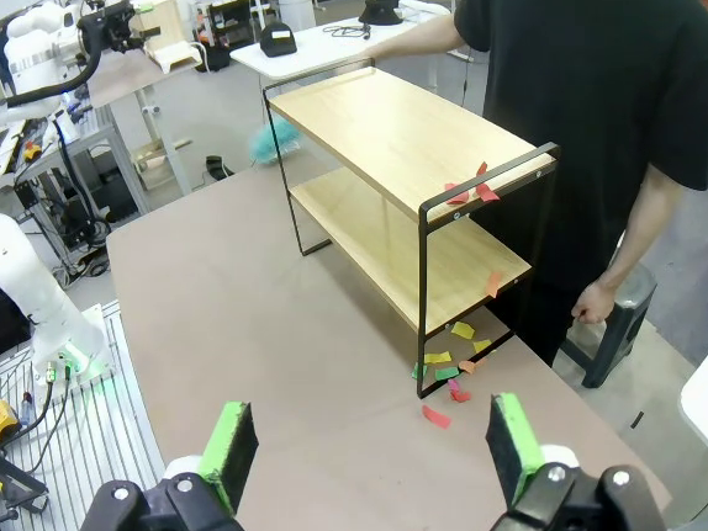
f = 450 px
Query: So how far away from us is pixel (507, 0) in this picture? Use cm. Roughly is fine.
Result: Approx. 60 centimeters
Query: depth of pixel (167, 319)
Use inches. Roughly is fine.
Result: Approx. 32 inches
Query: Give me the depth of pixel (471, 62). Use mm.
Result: Approx. 3731 millimeters
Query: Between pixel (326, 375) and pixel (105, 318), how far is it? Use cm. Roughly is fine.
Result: Approx. 67 centimeters
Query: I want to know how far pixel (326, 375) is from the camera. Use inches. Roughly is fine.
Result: Approx. 28 inches
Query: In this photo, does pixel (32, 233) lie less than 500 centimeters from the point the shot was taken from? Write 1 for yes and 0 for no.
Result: 1
